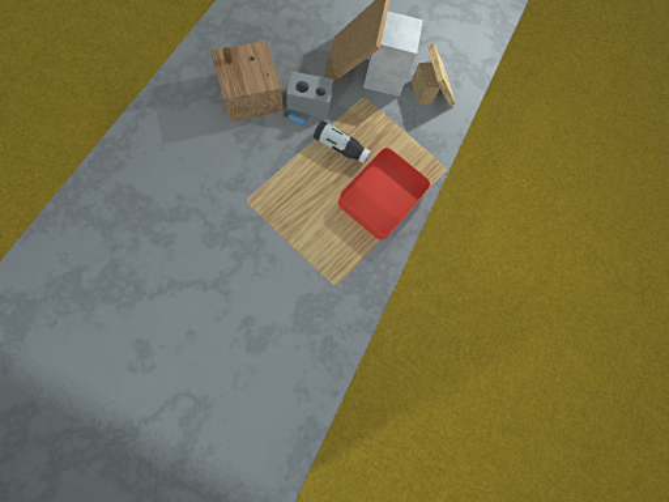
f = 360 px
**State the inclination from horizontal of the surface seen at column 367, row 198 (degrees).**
0 deg

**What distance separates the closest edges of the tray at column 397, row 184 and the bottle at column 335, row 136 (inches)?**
0.4 in

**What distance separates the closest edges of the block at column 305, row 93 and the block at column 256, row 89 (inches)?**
0.4 in

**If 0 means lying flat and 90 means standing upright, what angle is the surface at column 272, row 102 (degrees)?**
90 deg

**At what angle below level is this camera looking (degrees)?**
74 deg

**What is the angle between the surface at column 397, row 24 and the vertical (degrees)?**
90 deg

